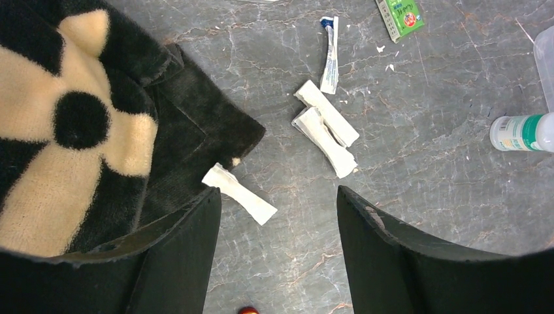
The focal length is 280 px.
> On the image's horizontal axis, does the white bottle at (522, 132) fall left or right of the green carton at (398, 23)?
Right
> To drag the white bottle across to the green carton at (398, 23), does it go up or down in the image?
Up
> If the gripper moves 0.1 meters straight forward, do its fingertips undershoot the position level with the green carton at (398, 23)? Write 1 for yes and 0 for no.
1
